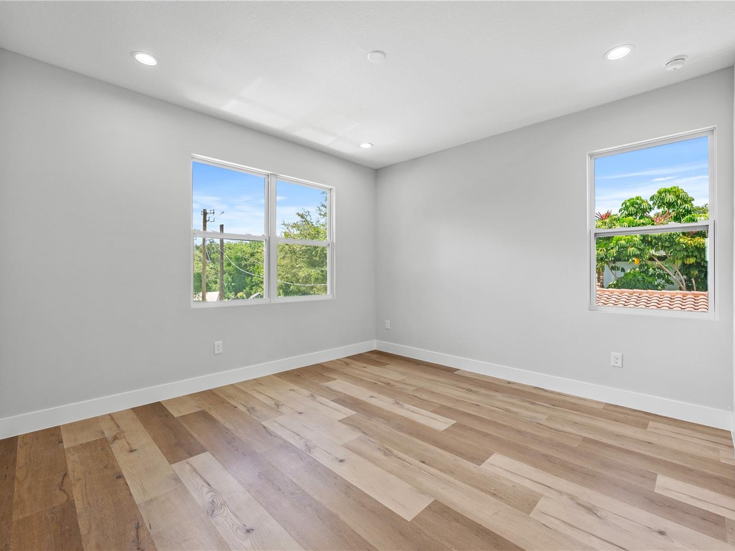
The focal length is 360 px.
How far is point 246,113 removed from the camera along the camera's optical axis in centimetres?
343

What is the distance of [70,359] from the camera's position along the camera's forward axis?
2688mm

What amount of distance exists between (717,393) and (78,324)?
481 centimetres

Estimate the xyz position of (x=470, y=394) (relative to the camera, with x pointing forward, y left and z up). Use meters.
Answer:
(3.37, -0.96, -1.11)

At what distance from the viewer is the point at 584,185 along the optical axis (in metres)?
3.29

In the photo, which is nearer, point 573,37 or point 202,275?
point 573,37

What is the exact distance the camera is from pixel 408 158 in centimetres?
476

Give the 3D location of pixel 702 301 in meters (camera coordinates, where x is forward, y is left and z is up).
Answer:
(2.78, -2.58, -0.20)

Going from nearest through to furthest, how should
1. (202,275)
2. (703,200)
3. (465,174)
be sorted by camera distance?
(703,200) → (202,275) → (465,174)

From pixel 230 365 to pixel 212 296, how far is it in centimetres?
72

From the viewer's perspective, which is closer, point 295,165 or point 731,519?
point 731,519

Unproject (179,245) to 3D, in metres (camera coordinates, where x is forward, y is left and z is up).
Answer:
(3.28, 1.72, 0.27)

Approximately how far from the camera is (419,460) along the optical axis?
221 cm

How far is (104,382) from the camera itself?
2.84m

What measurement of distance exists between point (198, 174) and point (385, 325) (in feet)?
9.89

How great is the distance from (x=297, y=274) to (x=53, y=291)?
7.39ft

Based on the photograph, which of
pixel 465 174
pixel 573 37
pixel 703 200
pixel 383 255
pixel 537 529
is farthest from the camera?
pixel 383 255

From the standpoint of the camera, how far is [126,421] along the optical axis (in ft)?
8.89

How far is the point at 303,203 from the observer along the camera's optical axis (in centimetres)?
444

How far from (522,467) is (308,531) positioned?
129cm

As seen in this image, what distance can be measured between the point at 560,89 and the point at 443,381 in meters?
2.86

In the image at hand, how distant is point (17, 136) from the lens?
2494 millimetres

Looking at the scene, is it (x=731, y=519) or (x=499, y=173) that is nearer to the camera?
(x=731, y=519)
